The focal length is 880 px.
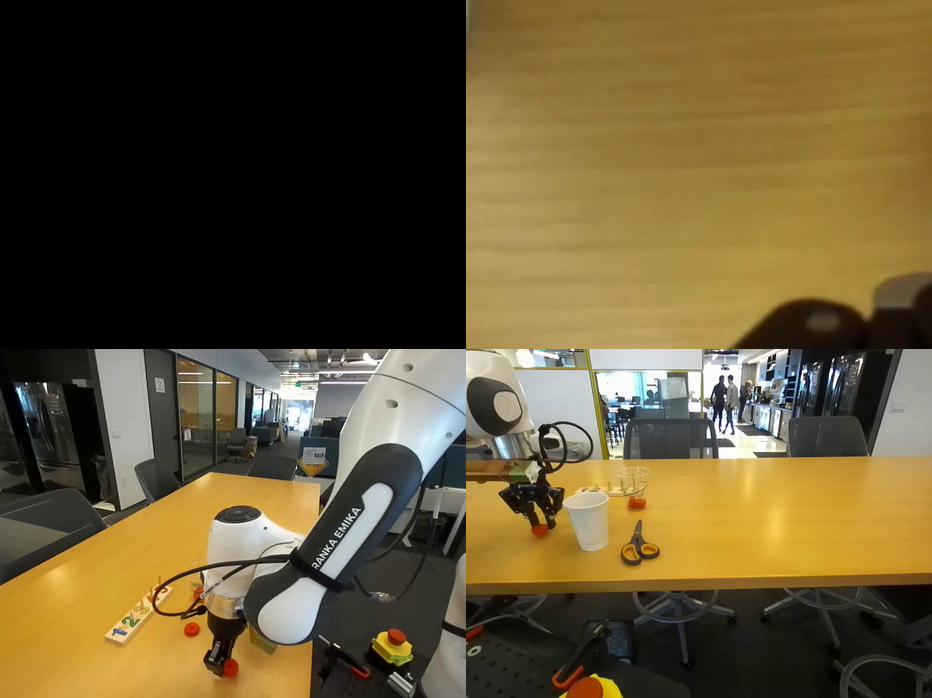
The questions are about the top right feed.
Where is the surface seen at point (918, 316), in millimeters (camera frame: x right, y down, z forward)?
(30, 20, 119)

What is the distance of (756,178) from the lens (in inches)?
7.15

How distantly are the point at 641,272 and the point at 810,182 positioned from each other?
0.04m

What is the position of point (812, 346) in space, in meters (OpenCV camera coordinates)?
(0.014, 0.022, 0.114)

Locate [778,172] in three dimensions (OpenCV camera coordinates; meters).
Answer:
(0.016, 0.000, 0.180)

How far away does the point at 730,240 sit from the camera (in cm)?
18.9

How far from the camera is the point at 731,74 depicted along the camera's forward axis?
0.17 m

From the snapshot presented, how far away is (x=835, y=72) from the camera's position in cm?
16.8

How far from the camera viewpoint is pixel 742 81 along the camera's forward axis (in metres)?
0.17

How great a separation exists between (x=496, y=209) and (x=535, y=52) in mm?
36

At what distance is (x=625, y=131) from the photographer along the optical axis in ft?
0.60

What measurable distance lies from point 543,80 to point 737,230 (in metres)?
0.05

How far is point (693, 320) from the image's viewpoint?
7.86 inches

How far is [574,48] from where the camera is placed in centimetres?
17.8

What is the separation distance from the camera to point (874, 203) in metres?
0.18
